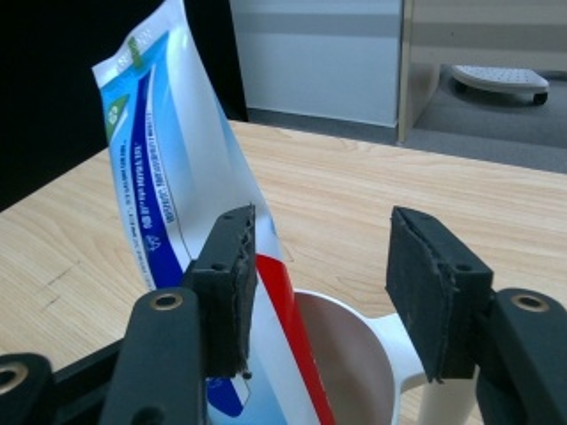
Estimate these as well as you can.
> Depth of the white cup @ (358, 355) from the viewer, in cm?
13.7 cm
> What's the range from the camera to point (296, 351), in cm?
12.2 cm
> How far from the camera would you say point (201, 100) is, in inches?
4.6 in
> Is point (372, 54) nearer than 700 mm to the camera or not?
no
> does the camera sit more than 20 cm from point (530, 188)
yes
